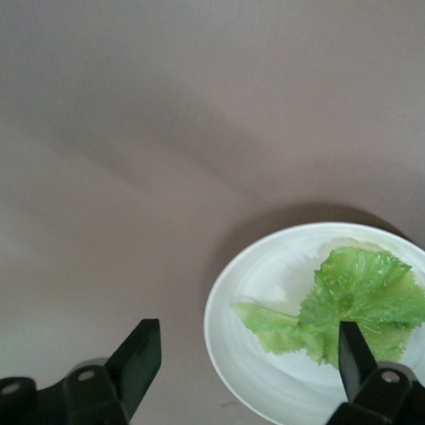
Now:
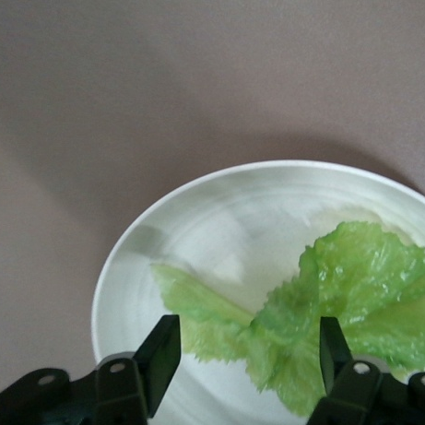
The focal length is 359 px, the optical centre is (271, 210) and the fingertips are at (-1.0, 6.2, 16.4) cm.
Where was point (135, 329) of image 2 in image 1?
[232, 346]
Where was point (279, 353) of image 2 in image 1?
[325, 338]
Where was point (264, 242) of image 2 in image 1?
[292, 272]
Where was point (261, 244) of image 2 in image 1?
[291, 274]
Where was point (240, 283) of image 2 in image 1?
[286, 300]
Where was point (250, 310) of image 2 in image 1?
[295, 315]
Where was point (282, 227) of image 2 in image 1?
[300, 261]
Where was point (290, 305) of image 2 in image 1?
[315, 307]
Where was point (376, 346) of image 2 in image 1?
[380, 318]
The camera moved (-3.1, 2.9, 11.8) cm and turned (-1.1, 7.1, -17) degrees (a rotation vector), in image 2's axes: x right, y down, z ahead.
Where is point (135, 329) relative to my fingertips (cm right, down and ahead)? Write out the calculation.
Same point in image 1: (232, 346)
Lens distortion: small, but there's too little parallax to triangulate reliably
Estimated depth ≈ 21.1 cm
Right of the camera ≈ -8.1 cm
Down from the camera ≈ 7.1 cm
Offset = (right, down, depth) − fingertips = (-8.1, 7.1, 21.1) − (-1.0, 6.2, 16.4) = (-7.1, 0.9, 4.7) cm
Between the fingers? no
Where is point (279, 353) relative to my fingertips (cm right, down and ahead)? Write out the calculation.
Same point in image 1: (325, 338)
Lens distortion: small
Without the rotation = (325, 338) rotated by (1.1, -7.1, 17) degrees = (242, 333)
Parallax in x = 242 − 279 = -37 px
Pixels from centre = 242 − 271 = -29 px
Depth = (focal length × move right − pixels from centre × move ahead) / parallax = (359 × (-3.1) − (-29) × 11.8) / (-37) = (-1112.9 − (-342.2)) / (-37) = -770.7 / (-37) = 20.8 cm
Right of the camera = (x − centre x) × depth / focal length = (279 − 271) × 20.8 / 359 = 0.5 cm
Down from the camera = (y − centre y) × depth / focal length = (353 − 210) × 20.8 / 359 = 8.3 cm
Offset = (right, down, depth) − fingertips = (0.5, 8.3, 20.8) − (-1.0, 6.2, 16.4) = (1.5, 2.1, 4.4) cm
Between the fingers? no
